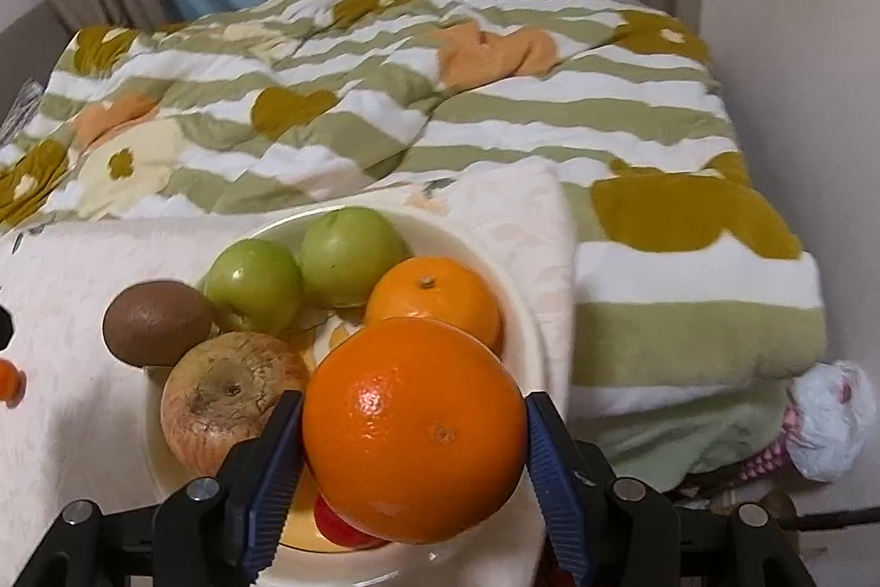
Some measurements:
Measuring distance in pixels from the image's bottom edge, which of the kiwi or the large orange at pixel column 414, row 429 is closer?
The large orange
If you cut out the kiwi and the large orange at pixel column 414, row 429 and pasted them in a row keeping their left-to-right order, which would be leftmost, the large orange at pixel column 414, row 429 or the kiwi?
The kiwi
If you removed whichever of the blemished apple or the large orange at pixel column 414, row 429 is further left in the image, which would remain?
The large orange
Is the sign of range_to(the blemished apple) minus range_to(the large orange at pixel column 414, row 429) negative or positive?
Positive
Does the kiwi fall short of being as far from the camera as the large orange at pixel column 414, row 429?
No
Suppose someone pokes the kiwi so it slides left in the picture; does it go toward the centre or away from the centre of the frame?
Away from the centre
